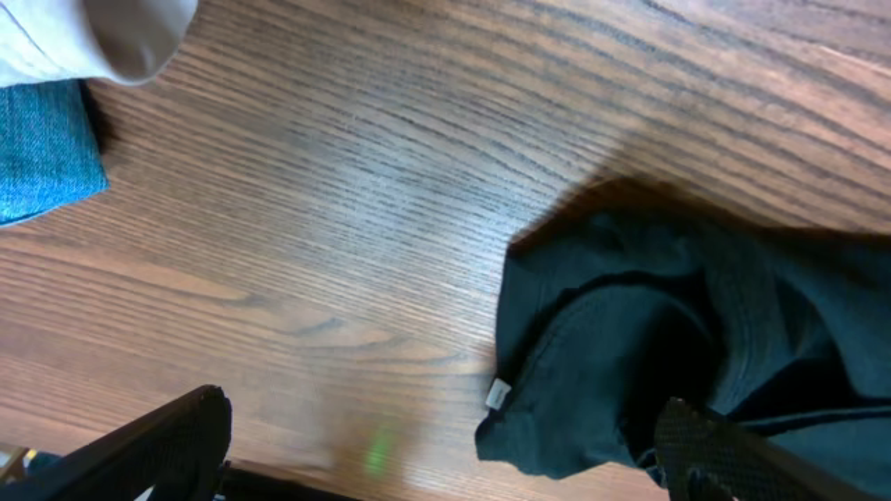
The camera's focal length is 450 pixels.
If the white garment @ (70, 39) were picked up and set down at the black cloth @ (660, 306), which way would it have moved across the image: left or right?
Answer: right
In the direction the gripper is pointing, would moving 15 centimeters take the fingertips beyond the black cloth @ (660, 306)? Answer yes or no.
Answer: yes
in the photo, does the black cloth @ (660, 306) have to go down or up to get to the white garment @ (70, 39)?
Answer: up
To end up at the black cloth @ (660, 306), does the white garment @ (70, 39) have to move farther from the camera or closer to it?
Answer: farther
